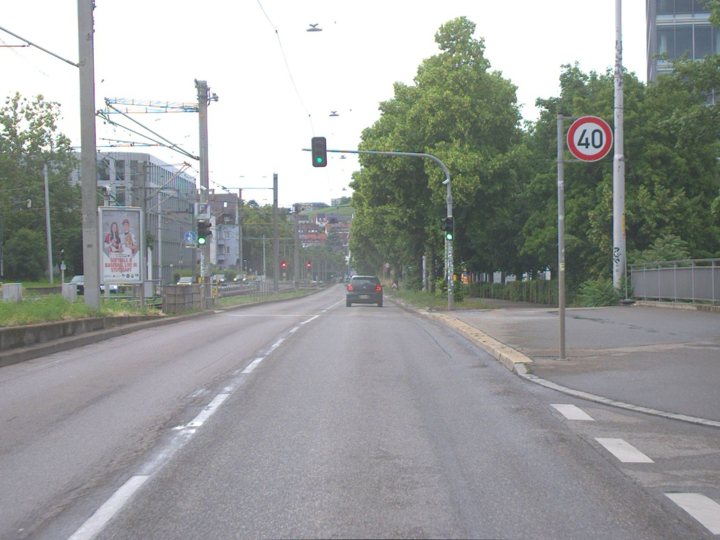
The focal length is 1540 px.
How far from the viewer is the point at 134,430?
43.1ft

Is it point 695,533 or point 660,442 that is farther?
point 660,442

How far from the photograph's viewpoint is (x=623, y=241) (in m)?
51.9

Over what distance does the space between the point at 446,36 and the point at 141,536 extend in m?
54.6

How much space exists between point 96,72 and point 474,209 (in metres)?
30.2

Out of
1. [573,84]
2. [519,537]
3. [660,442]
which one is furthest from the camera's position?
[573,84]

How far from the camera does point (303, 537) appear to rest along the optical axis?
823 centimetres

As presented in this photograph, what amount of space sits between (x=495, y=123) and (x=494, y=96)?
82.3 inches

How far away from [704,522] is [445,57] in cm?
5460

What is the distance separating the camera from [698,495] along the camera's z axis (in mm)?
9825

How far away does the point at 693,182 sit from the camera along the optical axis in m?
54.2

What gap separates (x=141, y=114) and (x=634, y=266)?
1816 cm

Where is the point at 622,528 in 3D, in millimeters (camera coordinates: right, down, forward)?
(1483, 1453, 8699)

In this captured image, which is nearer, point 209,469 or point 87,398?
point 209,469

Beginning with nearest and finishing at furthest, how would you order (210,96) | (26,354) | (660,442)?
(660,442), (26,354), (210,96)

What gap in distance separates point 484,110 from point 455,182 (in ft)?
11.7

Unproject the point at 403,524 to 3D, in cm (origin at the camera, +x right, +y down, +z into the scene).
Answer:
(25, 142, 864)

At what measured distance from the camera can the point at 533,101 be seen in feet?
203

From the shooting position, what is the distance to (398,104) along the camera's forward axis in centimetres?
6351

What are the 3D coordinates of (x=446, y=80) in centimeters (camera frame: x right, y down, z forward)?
(346, -755, 6166)

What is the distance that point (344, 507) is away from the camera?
9.17 m

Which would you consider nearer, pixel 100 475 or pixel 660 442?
pixel 100 475

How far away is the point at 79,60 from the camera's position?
32.9 metres
